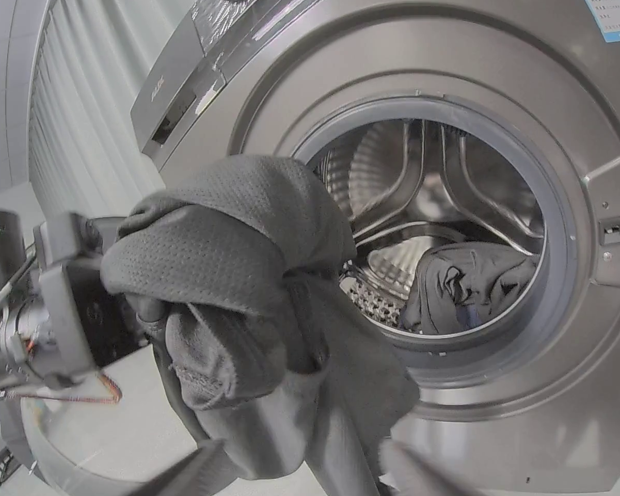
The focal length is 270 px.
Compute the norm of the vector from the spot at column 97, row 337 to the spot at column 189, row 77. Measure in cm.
30.0cm or so.

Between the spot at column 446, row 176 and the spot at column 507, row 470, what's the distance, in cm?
49.9cm or so.

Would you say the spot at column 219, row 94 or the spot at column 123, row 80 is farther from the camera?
I'd go with the spot at column 123, row 80.

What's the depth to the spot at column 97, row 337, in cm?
Somewhere near 9.4cm.

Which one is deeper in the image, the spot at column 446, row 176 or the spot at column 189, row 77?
It's the spot at column 446, row 176.

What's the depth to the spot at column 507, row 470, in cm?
The spot at column 507, row 470 sits about 26.4cm away.

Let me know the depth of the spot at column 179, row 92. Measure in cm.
The depth is 29.1cm.

